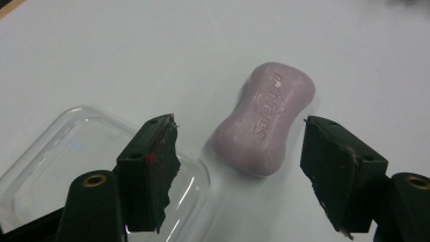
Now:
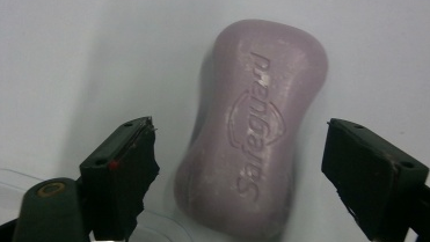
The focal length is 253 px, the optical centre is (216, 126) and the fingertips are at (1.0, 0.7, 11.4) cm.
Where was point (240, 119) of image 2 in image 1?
[262, 99]
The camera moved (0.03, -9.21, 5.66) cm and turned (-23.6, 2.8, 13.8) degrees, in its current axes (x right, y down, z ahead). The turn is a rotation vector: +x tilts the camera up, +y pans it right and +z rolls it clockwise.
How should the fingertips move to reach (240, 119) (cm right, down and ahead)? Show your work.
Match in image 1: (262, 99)
Lens distortion: small
Without the rotation = (262, 99) rotated by (23.6, -2.8, -13.8) degrees = (233, -27)
Parallax in y = -27 - 119 = -146 px
Pixels from centre = -27 - 126 = -153 px
Depth = (focal length * move down - pixels from centre * move ahead) / parallax = (253 * (-9.21) - (-153) * 5.66) / (-146) = (-2330.13 - (-865.98)) / (-146) = -1464.15 / (-146) = 10.0 cm
Right of the camera = (x - centre x) * depth / focal length = (240 - 216) * 10.0 / 253 = 0.9 cm
Down from the camera = (y - centre y) * depth / focal length = (119 - 126) * 10.0 / 253 = -0.3 cm
Offset = (right, down, depth) - fingertips = (0.9, -0.3, 10.0) - (1.0, 0.7, 11.4) = (-0.1, -1.0, -1.4) cm
Between the fingers? maybe
